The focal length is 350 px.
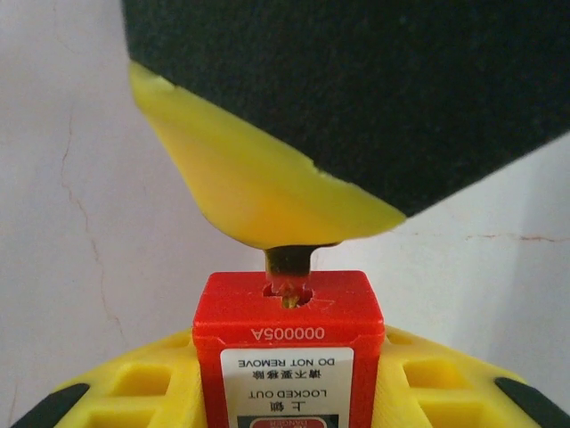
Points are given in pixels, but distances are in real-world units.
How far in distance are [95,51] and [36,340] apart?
0.26 m

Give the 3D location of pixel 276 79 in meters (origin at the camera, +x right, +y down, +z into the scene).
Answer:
(-0.001, -0.013, 0.035)

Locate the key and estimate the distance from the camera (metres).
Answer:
[290,264], 0.072 metres

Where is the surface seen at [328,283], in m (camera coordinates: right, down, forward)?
(0.010, 0.016, 0.079)

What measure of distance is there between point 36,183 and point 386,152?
1.209 ft

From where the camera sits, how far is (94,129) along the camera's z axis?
30.3 cm

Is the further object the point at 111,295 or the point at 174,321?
the point at 111,295

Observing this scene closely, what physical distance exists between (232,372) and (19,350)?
298 mm

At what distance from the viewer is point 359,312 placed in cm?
7.0

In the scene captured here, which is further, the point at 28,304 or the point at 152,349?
the point at 28,304

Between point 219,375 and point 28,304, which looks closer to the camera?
point 219,375

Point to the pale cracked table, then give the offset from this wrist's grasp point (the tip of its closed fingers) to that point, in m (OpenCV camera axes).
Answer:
[70, 177], offset (-0.187, -0.066, 0.207)

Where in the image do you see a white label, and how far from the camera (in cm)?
(287, 382), 7.0 cm

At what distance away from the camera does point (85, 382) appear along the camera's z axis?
65mm

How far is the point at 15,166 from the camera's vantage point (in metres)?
0.34

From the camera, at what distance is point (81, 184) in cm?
29.3

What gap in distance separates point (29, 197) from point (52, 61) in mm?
145

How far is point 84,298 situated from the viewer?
26.3 cm

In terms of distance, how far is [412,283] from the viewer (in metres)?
0.18

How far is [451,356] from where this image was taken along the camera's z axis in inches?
2.84
